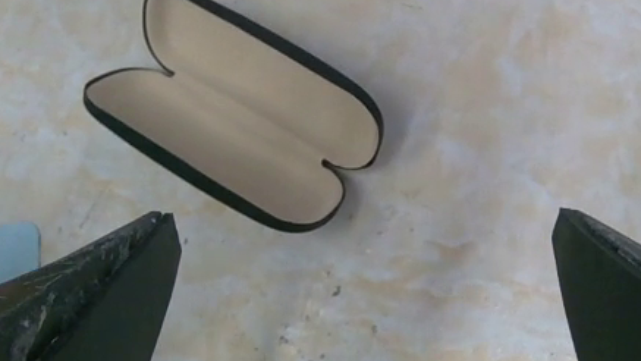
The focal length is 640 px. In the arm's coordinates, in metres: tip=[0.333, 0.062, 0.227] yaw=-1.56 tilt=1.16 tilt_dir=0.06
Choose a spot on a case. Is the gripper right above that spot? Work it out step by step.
Case: pixel (245, 116)
Where the gripper would land: (410, 279)
Gap right in the picture ≈ -0.097 m
Gap up in the picture ≈ 0.095 m
Picture right, in the arm's axes = (cos(yaw), sin(yaw)) = (cos(-1.56), sin(-1.56)) = (0.011, -1.000)
Picture up, in the arm's axes = (-sin(yaw), cos(yaw)) = (1.000, 0.011)
Move = gap right × picture right + gap up × picture up = -0.097 × (0.011, -1.000) + 0.095 × (1.000, 0.011) = (0.094, 0.098) m
Goal = tip + move = (0.333, 0.062) + (0.094, 0.098) = (0.427, 0.160) m
Distance to move = √(0.094² + 0.098²) = 0.136 m
Lined up (within 0.02 m)? 0.136 ≥ 0.02, so no
